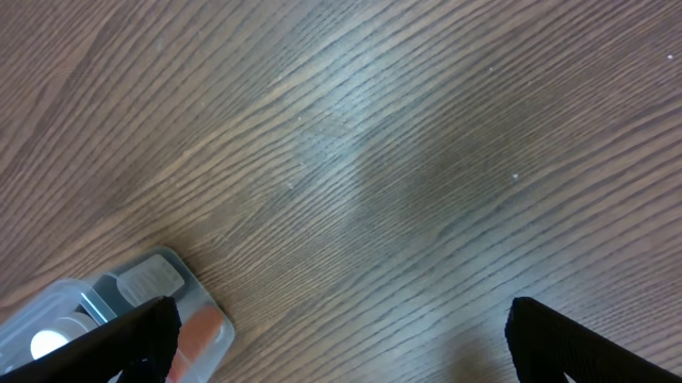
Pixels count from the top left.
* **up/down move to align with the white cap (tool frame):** Down: 9.7 centimetres.
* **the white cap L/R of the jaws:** Left.
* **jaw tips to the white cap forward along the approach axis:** 8.9 centimetres.
